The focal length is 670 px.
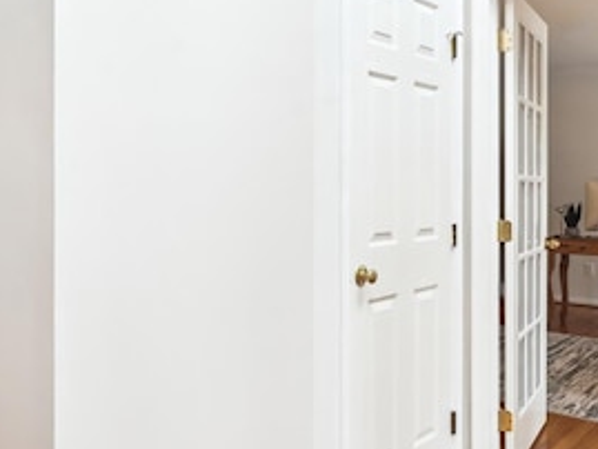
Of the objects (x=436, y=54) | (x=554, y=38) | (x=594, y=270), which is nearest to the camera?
(x=436, y=54)

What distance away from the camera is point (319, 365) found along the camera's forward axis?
2.01 metres

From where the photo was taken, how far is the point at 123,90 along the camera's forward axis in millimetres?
1908

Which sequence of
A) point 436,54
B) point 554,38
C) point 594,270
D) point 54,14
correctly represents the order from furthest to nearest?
point 594,270
point 554,38
point 436,54
point 54,14

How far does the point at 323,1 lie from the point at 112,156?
77cm

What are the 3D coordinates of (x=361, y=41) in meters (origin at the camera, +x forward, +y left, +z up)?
(2.15, -0.20, 0.60)

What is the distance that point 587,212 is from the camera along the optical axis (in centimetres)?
565

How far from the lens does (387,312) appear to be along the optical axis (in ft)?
7.59

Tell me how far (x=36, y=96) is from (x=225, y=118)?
577mm

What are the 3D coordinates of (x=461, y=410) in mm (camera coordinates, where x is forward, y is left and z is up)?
(2711, -637, -727)

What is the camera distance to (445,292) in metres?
2.61

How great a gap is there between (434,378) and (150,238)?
4.12 feet

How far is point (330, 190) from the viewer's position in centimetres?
202

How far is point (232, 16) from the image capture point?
1.92 meters

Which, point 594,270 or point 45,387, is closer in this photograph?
point 45,387

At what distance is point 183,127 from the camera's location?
75.8 inches

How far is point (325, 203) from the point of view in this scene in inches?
79.0

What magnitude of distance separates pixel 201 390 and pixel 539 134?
2.12m

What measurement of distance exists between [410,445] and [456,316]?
0.53 meters

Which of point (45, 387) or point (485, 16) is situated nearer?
point (45, 387)

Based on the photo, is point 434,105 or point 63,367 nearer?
point 63,367

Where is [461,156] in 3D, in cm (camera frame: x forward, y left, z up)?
(264, -63, 27)

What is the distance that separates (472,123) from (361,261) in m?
0.83
